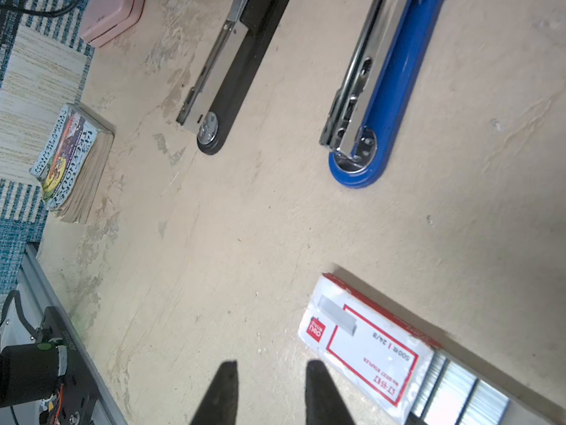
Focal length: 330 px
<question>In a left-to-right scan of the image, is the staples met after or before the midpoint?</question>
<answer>after</answer>
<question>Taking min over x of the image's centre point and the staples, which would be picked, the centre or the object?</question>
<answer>the centre</answer>
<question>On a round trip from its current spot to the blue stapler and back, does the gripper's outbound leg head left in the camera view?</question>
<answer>no</answer>
